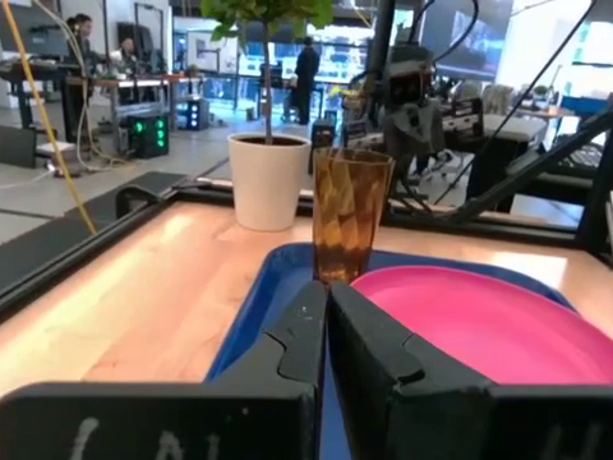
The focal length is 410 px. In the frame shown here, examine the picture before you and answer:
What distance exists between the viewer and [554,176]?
36.92 inches

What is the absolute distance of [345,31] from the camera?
4.578 meters

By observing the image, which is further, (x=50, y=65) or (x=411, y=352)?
(x=50, y=65)

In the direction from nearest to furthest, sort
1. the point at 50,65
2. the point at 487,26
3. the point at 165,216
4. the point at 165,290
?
the point at 165,290
the point at 165,216
the point at 487,26
the point at 50,65

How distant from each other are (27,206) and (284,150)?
3236 mm

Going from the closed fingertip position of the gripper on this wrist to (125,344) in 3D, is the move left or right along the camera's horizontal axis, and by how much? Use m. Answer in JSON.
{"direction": "left", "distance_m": 0.169}

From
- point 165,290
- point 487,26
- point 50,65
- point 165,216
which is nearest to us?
point 165,290

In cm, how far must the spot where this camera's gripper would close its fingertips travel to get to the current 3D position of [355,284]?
33.5

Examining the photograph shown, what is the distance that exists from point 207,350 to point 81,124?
16.196ft

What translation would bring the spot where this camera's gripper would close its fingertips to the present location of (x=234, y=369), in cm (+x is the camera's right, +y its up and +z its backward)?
(-1.6, -0.1, 4.7)

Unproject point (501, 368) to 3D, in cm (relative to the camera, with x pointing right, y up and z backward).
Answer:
(17.5, -12.5, -37.8)

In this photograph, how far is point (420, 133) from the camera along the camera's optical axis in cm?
51.6

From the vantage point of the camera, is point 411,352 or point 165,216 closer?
point 411,352

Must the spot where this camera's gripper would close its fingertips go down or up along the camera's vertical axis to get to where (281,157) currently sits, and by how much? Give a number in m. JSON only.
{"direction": "up", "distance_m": 0.127}

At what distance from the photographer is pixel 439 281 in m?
0.481

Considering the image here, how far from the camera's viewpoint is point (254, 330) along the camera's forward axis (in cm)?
40.4

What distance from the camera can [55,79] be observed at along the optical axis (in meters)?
4.254

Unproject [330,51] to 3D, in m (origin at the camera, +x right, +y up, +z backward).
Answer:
(0.258, 2.002, -4.680)

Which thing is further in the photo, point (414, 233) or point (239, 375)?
point (414, 233)

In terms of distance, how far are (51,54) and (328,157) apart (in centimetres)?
505.4

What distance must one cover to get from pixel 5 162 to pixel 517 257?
4986 millimetres

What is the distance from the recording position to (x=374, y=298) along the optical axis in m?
0.442

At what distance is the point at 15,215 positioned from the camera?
9.413 feet

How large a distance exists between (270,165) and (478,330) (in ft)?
1.174

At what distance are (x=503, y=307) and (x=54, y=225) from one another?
120.20 inches

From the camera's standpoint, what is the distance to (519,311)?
44.9 centimetres

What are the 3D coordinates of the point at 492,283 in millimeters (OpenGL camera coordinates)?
(208, -60, -474)
